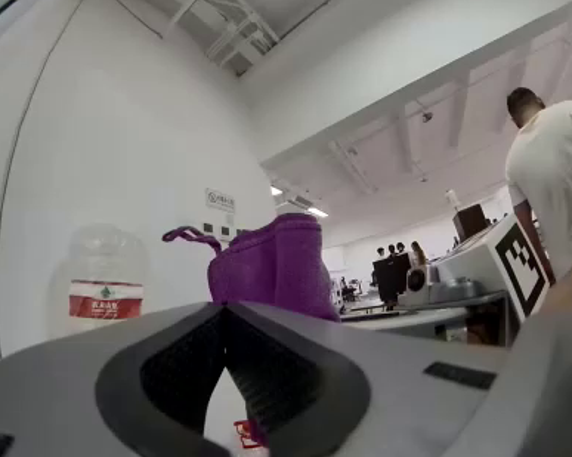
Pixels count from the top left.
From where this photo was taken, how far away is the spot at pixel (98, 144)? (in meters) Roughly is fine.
0.69m
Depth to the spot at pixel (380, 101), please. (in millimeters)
1490mm
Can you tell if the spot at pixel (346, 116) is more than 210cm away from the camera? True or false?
false
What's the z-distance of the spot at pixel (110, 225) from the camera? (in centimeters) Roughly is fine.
51cm
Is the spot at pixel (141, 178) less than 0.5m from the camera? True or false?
false
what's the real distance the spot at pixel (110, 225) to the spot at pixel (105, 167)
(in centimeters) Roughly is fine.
42cm
